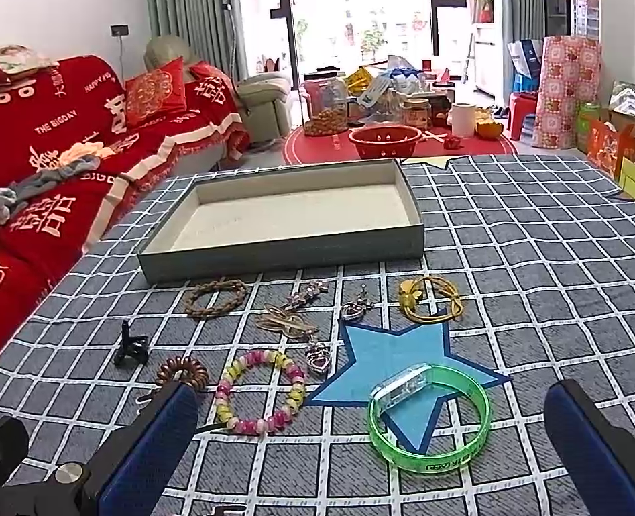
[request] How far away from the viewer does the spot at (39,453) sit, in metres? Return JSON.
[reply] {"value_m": 0.232}
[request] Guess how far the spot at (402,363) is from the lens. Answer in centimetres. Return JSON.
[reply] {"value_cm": 27.6}
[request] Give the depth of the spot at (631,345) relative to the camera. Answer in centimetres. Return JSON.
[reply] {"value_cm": 24.0}
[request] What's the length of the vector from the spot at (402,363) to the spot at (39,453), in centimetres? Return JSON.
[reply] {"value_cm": 28.4}
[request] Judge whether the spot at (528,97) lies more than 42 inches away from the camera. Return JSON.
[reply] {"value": true}
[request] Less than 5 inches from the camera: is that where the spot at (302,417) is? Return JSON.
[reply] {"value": false}
